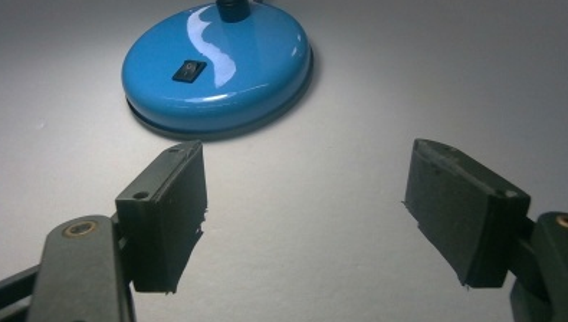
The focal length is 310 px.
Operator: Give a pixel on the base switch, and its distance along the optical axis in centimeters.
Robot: [190, 71], 20.6 centimetres
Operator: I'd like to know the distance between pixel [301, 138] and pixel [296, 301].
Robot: 9.7 centimetres.
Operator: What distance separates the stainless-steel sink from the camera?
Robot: No stainless-steel sink in view, so I can't say.
